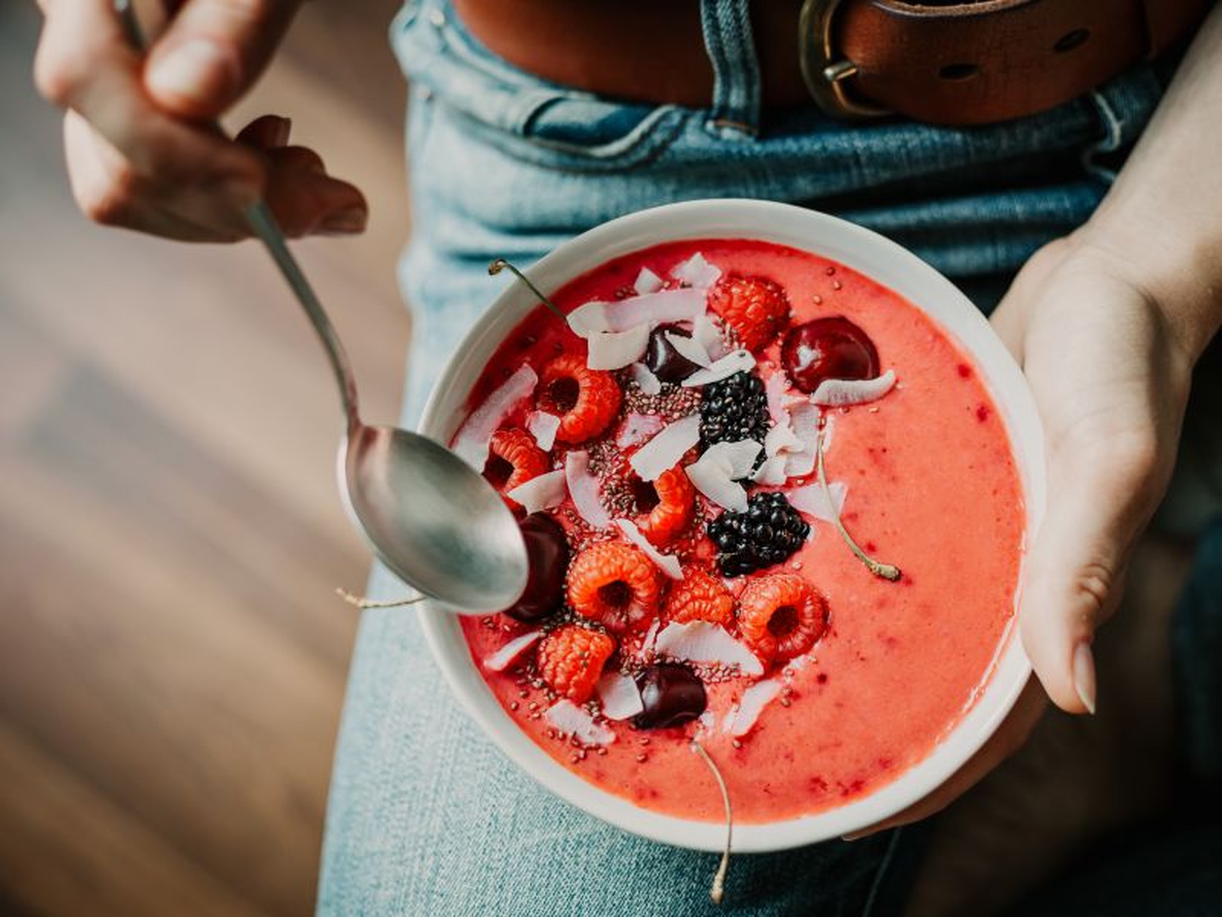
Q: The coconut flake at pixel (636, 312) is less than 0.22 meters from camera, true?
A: no
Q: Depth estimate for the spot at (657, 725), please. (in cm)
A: 35.2 centimeters
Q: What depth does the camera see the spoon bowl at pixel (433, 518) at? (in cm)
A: 35.2 centimeters
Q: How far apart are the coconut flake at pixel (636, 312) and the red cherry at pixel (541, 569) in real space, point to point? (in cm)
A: 6.7 centimeters
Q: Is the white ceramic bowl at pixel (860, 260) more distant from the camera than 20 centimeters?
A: yes
